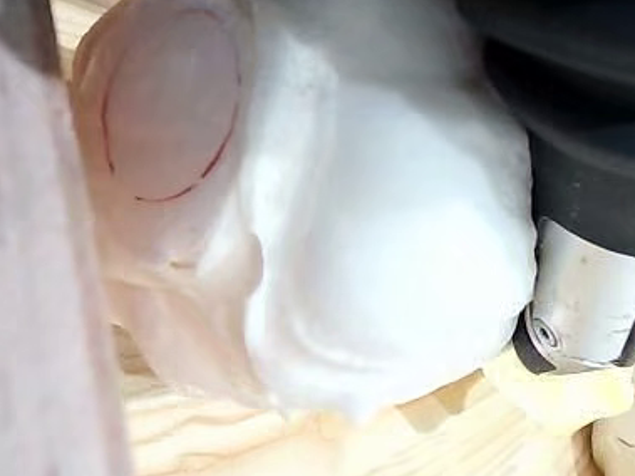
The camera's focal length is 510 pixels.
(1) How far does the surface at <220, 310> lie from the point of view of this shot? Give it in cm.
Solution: 7.8 centimetres
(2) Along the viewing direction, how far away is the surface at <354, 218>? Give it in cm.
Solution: 7.2 centimetres
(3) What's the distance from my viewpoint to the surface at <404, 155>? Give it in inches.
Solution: 2.7 inches
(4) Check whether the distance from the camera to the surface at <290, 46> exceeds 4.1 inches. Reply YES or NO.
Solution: NO
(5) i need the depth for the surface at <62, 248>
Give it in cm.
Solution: 6.4 centimetres
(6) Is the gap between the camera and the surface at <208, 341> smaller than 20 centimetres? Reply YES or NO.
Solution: YES
